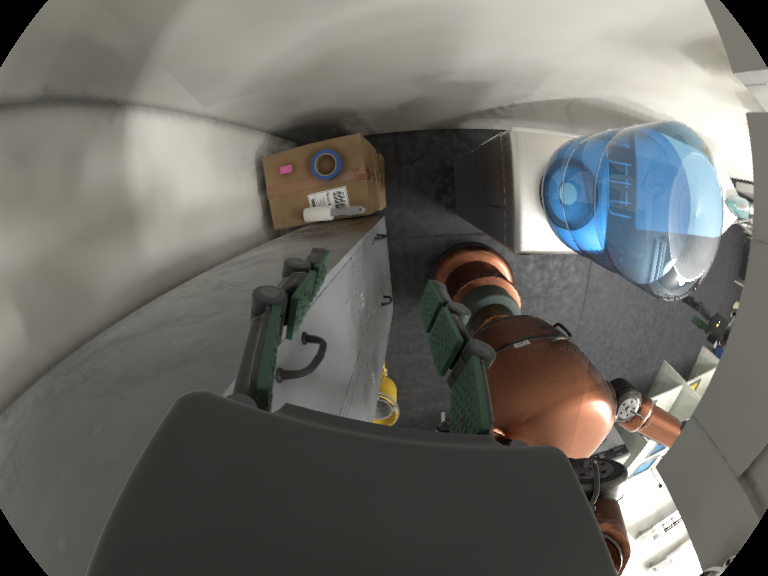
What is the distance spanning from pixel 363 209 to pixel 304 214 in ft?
0.700

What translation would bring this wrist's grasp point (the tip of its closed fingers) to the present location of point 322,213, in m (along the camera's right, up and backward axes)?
(-0.210, 0.263, -0.721)

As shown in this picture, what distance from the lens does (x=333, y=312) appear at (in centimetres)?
53.2

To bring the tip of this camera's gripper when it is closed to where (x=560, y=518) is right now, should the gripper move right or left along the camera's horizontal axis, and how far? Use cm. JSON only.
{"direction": "right", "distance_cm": 4.0}

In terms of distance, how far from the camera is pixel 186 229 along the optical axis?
60.1cm

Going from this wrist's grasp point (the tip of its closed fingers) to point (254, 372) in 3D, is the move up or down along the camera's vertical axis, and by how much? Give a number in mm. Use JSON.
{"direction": "down", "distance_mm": 22}

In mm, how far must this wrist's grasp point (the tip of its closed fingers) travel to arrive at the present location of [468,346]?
73

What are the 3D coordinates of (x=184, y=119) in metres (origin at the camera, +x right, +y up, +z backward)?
(-0.589, 0.498, -0.519)

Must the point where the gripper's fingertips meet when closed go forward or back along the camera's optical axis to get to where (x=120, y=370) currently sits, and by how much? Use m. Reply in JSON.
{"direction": "forward", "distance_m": 0.044}

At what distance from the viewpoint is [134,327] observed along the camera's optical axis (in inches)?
13.31

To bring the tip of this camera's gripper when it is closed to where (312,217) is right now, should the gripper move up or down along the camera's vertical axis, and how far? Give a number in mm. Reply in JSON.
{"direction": "up", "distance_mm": 253}

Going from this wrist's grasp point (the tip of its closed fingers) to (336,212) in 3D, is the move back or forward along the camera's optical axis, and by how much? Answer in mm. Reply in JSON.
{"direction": "forward", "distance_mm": 731}

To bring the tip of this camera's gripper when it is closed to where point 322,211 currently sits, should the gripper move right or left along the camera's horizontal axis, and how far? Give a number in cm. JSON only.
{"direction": "left", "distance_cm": 21.0}

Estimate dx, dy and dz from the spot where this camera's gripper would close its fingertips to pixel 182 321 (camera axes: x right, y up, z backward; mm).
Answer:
(-327, -52, -180)

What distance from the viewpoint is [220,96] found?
1.651 ft

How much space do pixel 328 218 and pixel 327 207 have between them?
0.039 meters

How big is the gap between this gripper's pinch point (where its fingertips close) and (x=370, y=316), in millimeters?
766

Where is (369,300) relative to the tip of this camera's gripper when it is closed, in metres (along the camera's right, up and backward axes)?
(-0.045, -0.041, -0.756)

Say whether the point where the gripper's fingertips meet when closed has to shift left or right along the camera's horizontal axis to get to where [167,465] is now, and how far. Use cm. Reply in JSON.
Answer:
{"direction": "left", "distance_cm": 2.6}

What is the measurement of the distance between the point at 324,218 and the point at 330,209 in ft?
0.125
